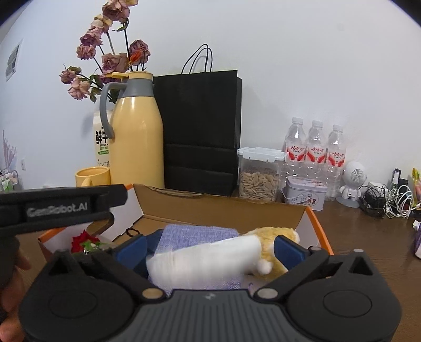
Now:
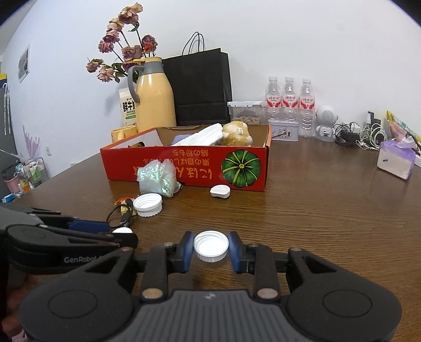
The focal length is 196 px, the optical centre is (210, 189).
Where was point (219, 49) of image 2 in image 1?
[233, 71]
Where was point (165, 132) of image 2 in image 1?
[147, 194]
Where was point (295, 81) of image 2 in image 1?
[323, 126]
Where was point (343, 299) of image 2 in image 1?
on the gripper
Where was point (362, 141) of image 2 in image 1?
[387, 205]
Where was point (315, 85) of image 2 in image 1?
[345, 133]
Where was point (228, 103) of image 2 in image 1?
[239, 151]
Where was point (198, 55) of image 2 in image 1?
[204, 76]
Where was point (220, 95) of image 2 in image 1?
[228, 139]
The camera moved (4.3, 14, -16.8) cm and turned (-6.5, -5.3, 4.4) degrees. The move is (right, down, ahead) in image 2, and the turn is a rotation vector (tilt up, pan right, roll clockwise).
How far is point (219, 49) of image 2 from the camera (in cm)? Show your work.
In image 1: (233, 71)
Lens distortion: too large to triangulate
Estimated depth ≈ 53.1 cm
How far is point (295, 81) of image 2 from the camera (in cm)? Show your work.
In image 1: (323, 126)
Lens distortion: too large to triangulate
Estimated depth ≈ 60.0 cm
